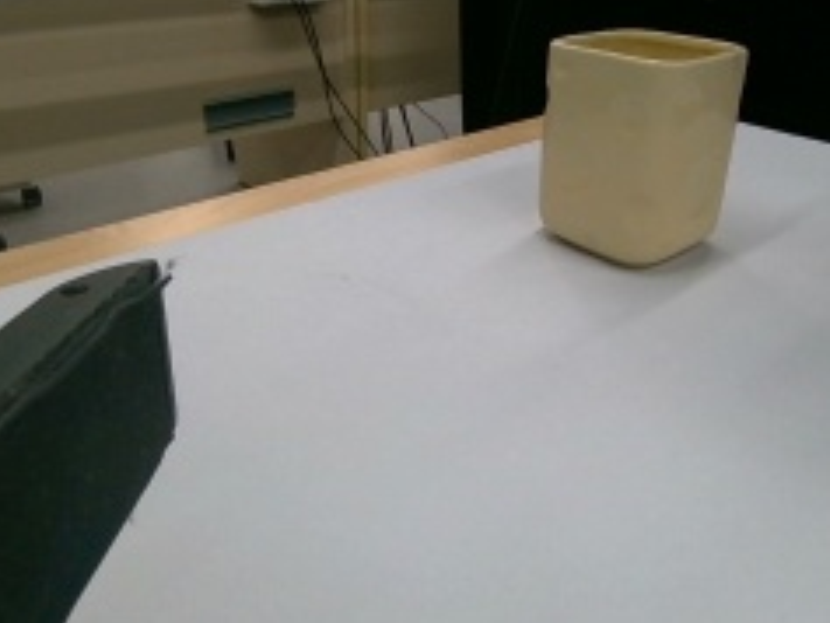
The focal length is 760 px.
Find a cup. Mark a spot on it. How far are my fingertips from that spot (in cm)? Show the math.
Where the fingertips would meet: at (500, 295), depth ≈ 11.4 cm
Cup: at (642, 85), depth ≈ 35.6 cm
Ahead = object depth - fingertip depth = 35.6 - 11.4 = 24.2 cm
Right of the fingertips ≈ 8.7 cm
Down from the fingertips ≈ -8.2 cm
Total distance = √(ahead² + right² + down²) = √(24.2² + 8.7² + (-8.2)²) = 27.0 cm
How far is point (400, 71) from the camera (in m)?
1.78
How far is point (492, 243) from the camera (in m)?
0.43
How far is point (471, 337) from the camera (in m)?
0.34
